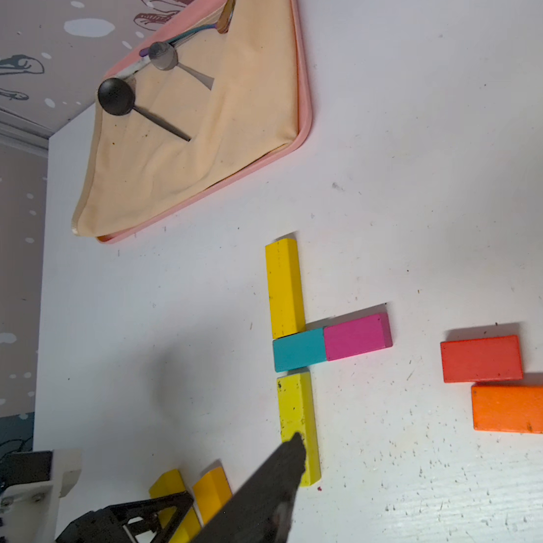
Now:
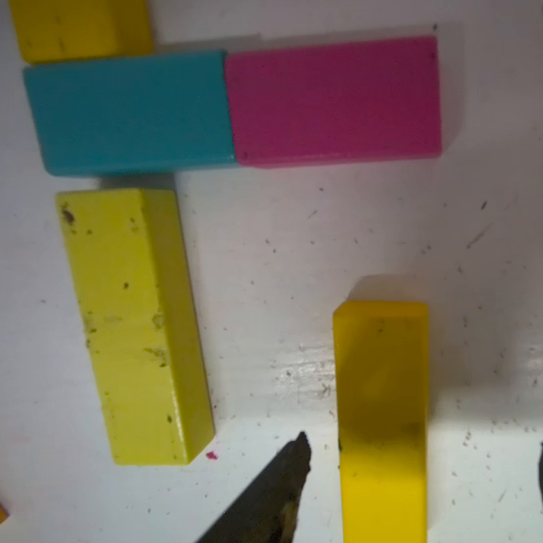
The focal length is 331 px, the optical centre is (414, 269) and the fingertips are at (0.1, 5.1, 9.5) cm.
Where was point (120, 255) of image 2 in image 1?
[292, 397]
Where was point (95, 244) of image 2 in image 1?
[285, 394]
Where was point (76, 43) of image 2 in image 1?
[286, 331]
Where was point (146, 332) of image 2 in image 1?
[299, 426]
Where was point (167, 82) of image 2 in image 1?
[308, 339]
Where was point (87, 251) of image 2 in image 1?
[283, 396]
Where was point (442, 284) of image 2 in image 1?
[400, 396]
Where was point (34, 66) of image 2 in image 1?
[275, 339]
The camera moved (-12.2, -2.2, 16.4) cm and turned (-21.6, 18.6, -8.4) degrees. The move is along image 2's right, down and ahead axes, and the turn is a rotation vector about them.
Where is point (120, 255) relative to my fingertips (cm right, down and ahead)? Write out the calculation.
Same point in image 1: (292, 397)
Lens distortion: small, but non-square pixels can throw off triangulation
Depth ≈ 10.3 cm
Right of the camera = (x - centre x) * depth / focal length = (120 - 414) * 10.3 / 331 = -9.1 cm
Down from the camera = (y - centre y) * depth / focal length = (255 - 269) * 10.3 / 331 = -0.4 cm
From the fingertips = (right, down, depth) - fingertips = (-9.1, -0.4, 10.3) - (0.1, 5.1, 9.5) = (-9.2, -5.5, 0.8) cm
If I closed now, would that point be between the fingertips? no
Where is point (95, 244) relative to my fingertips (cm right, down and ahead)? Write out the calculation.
Same point in image 1: (285, 394)
Lens distortion: small
Corrected for the turn = (285, 394) rotated by (21.6, -18.6, 8.4) degrees = (140, 243)
Disparity in x = 140 - 95 = 45 px
Pixels from centre = 140 - 414 = -274 px
Depth = (focal length * move right - pixels from centre * move ahead) / disparity = (331 * (-12.2) - (-274) * 16.4) / 45 = (-4038.2 - (-4493.6)) / 45 = 455.4 / 45 = 10.1 cm
Right of the camera = (x - centre x) * depth / focal length = (95 - 414) * 10.1 / 331 = -9.7 cm
Down from the camera = (y - centre y) * depth / focal length = (244 - 269) * 10.1 / 331 = -0.8 cm
From the fingertips = (right, down, depth) - fingertips = (-9.7, -0.8, 10.1) - (0.1, 5.1, 9.5) = (-9.8, -5.9, 0.6) cm
If I closed now, would that point be between the fingertips? no
